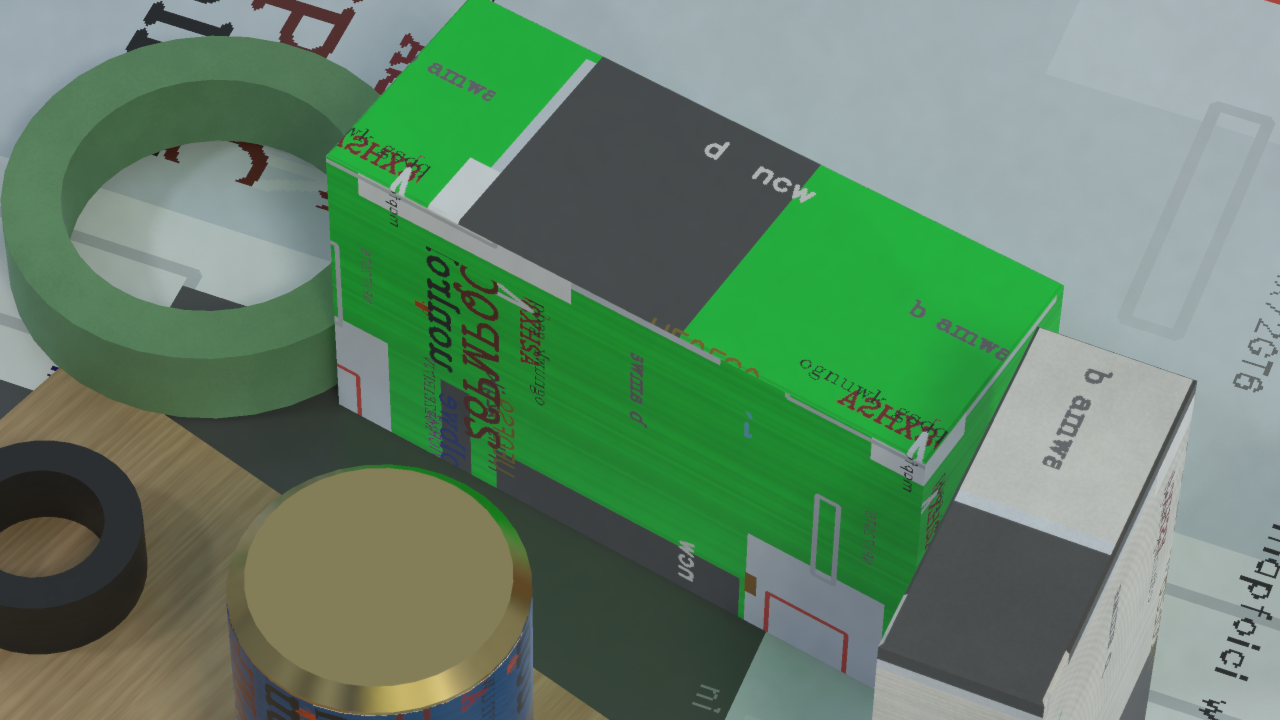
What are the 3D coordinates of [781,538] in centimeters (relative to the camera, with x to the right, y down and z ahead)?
(3.3, 4.2, 124.1)

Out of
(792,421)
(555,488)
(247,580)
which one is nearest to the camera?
(247,580)

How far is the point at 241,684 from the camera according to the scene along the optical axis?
1.140 m

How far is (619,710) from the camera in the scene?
1260mm

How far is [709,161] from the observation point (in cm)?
123.9

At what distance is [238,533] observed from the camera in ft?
4.231

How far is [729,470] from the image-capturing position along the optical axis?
4.048 feet

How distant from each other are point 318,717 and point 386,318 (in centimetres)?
17.7

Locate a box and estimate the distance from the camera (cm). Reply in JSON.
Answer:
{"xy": [667, 327], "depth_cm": 120.8}

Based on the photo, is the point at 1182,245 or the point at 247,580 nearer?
the point at 247,580

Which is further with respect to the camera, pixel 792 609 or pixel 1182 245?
pixel 1182 245

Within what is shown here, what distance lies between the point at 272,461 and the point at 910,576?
17.7 cm

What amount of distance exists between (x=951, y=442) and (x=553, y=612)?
0.130 meters

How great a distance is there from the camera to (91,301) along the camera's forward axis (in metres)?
1.303

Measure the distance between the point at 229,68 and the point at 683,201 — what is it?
0.559 feet

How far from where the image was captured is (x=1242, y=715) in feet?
4.138

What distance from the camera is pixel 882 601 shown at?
1235 mm

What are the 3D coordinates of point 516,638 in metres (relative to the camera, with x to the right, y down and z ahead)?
(-0.026, 0.060, 1.127)
